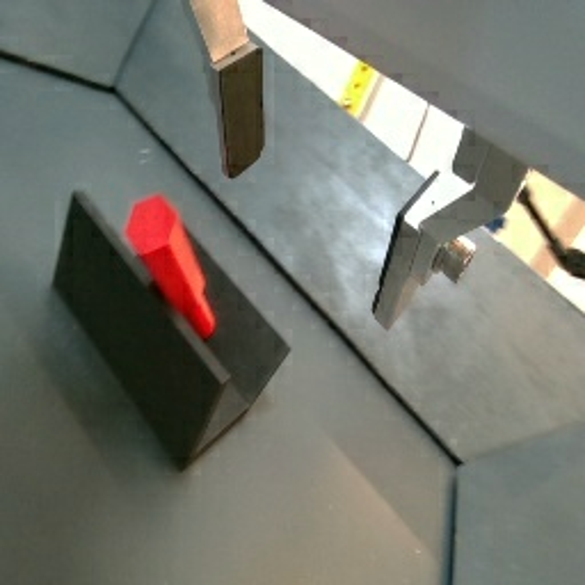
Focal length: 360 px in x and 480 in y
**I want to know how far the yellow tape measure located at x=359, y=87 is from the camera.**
Roughly 525 mm from the viewpoint.

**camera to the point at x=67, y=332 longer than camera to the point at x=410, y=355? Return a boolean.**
false

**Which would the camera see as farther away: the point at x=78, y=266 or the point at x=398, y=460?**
It's the point at x=398, y=460.

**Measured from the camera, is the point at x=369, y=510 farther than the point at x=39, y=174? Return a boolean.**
false

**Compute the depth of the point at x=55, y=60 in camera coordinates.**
It's about 416 mm away.

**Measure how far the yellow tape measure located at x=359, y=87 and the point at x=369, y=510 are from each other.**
I get 447 mm.

